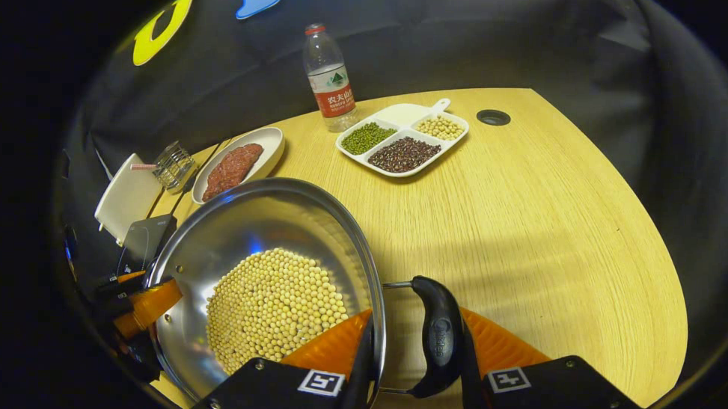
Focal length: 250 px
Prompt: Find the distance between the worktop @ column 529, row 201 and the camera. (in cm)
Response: 20 cm

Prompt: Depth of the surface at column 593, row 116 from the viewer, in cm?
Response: 31 cm

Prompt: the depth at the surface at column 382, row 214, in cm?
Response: 24 cm

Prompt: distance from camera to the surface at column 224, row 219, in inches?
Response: 9 in

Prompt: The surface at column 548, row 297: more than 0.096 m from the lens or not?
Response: Yes

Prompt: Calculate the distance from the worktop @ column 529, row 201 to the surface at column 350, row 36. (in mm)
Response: 445 mm

